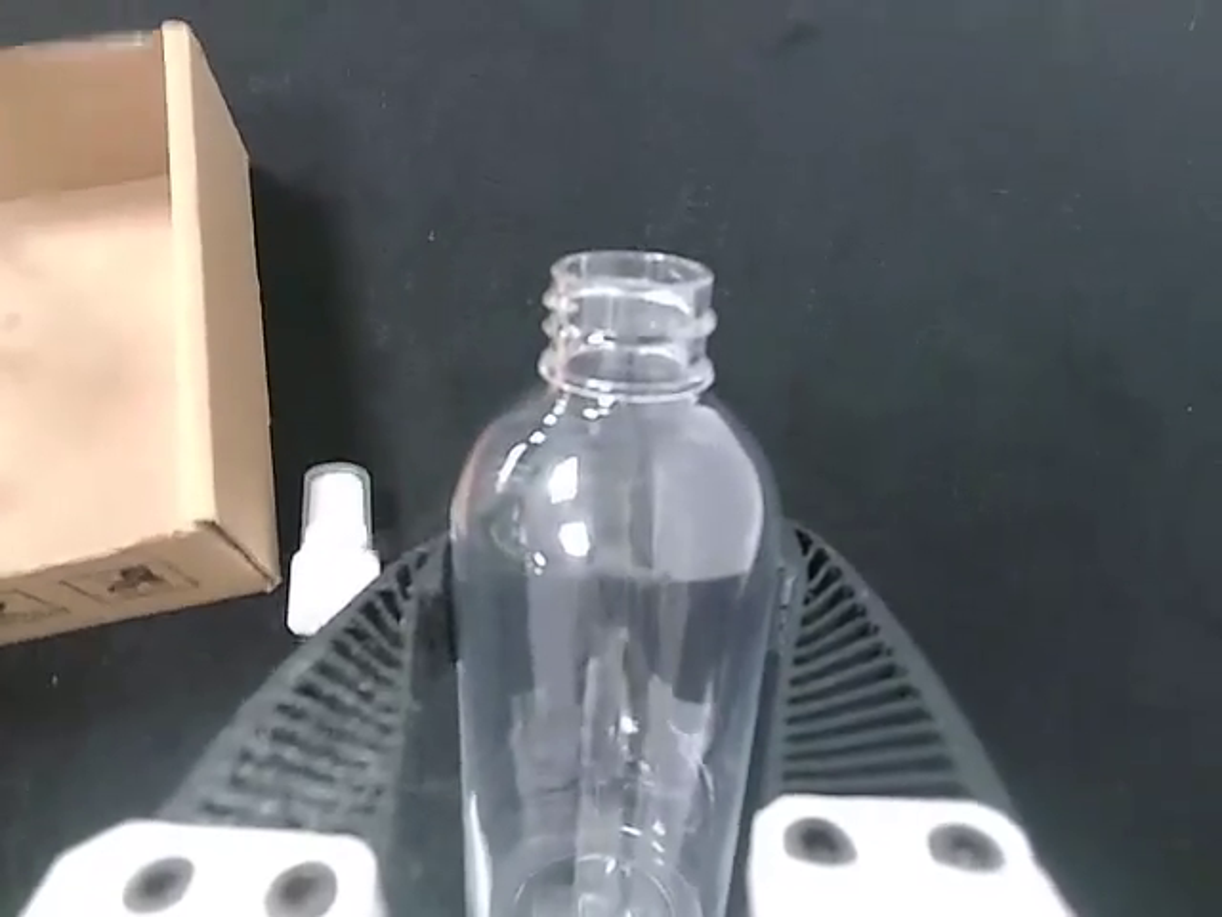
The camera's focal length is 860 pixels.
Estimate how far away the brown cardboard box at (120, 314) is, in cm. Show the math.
Physical size ≈ 16.2 cm
Endpoints: (104, 37), (139, 613)
Size in the image = √((139 − 104)² + (613 − 37)²) = 577 px
Depth = focal length × physical size ÷ size in the image = 860 × 16.2 ÷ 577 = 24.1 cm
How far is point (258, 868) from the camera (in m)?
0.088
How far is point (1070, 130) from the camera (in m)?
0.308
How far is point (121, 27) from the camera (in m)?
0.330
